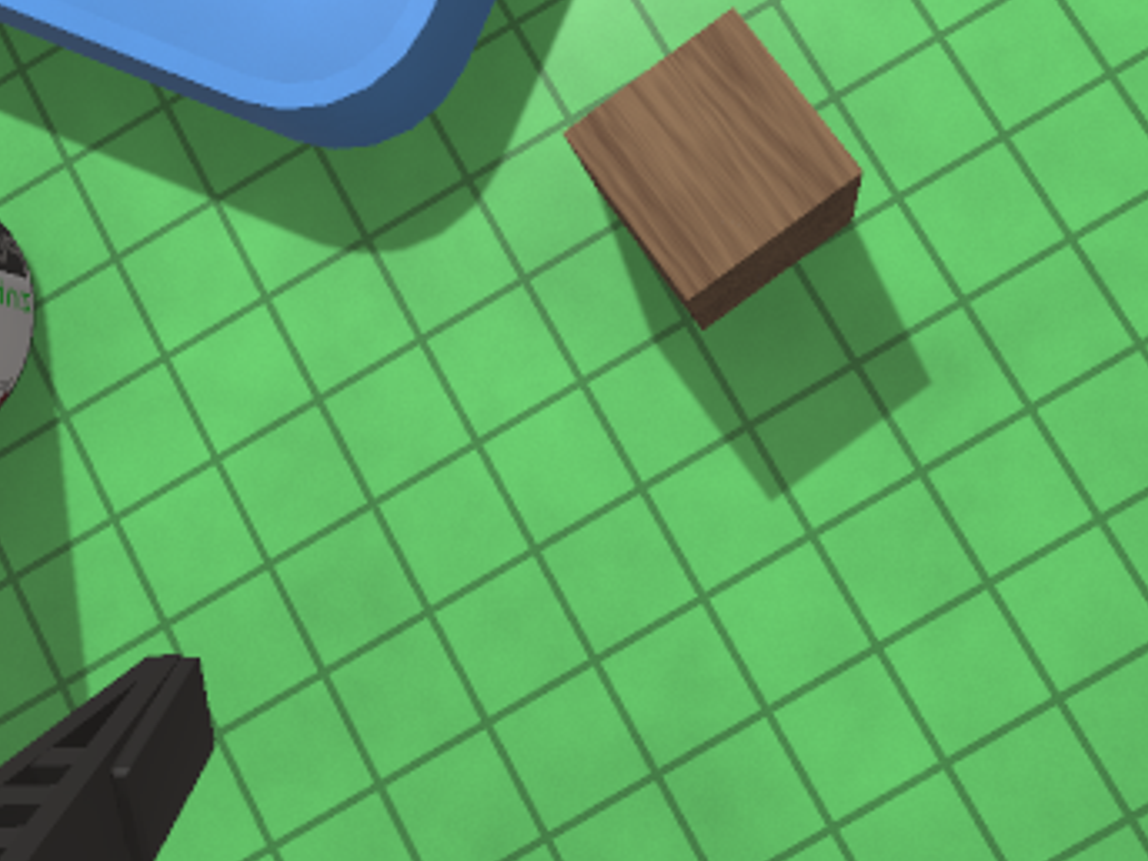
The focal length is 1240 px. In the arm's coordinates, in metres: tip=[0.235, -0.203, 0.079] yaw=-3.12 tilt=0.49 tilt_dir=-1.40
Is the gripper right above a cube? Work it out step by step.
Cube: pixel (719, 168)
Going straight down, the gripper lands at: (749, 584)
Offset right in the image: about -0.002 m
Offset up in the image: about 0.090 m
Image right, in the arm's axes = (cos(yaw), sin(yaw)) = (cos(-3.12), sin(-3.12)) = (-1.000, -0.022)
Image up, in the arm's axes = (-sin(yaw), cos(yaw)) = (0.022, -1.000)
Move = offset right * image right + offset up * image up = -0.002 * (-1.000, -0.022) + 0.090 * (0.022, -1.000) = (0.004, -0.090) m
Goal = tip + move = (0.235, -0.203) + (0.004, -0.090) = (0.239, -0.293) m
Length of the move = sqrt(0.004^2 + (-0.090)^2) = 0.090 m
Lined up (within 0.02 m)? 0.090 >= 0.02, so no
